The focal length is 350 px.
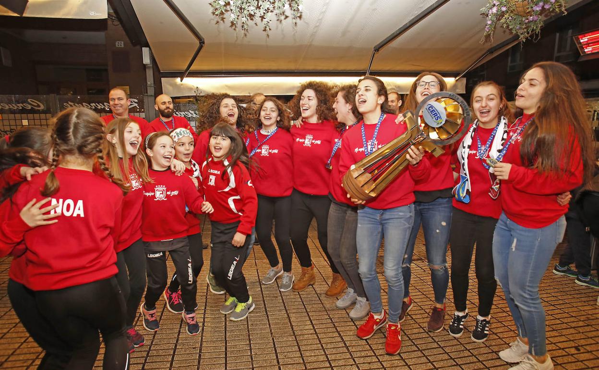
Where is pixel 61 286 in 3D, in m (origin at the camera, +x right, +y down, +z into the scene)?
(-1.06, 0.45, 1.54)

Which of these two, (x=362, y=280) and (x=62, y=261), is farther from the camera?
(x=362, y=280)

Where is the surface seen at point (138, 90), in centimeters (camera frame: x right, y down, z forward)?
(-346, -203, 741)

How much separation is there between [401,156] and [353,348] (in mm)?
1468

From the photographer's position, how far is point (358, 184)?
2.26 m

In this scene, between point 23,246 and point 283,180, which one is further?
point 283,180

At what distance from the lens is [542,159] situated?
1.97 m

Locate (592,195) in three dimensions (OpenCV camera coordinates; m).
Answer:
(2.87, 0.11, 3.38)

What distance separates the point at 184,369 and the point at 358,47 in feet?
20.1

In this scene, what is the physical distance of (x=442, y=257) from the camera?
2.71 metres

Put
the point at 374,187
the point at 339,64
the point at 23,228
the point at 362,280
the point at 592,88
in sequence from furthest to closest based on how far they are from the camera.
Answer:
the point at 339,64
the point at 592,88
the point at 362,280
the point at 374,187
the point at 23,228

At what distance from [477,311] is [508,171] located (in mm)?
1479

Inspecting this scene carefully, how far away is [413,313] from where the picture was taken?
308cm

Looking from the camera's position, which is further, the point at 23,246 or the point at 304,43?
the point at 304,43

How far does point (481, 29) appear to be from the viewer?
6.14m

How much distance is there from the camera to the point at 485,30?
13.9 feet

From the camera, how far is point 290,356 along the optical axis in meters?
2.47

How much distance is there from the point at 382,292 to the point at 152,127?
360 centimetres

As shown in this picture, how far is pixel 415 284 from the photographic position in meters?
3.66

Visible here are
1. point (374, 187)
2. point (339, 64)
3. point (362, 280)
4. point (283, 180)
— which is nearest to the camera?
point (374, 187)

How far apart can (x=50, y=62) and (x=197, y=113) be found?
363cm

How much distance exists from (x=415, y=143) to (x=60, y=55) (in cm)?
847

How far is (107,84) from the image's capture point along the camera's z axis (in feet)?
26.0
